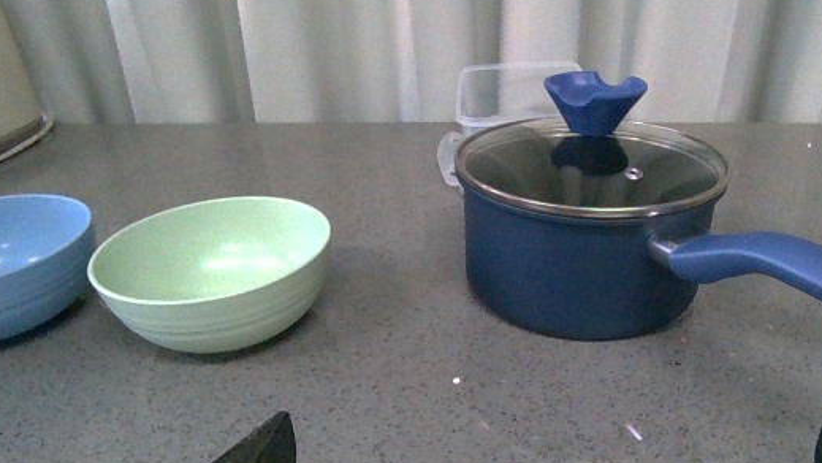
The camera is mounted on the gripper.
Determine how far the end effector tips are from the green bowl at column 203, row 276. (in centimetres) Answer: 38.7 cm
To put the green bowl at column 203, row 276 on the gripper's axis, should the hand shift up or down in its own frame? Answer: down
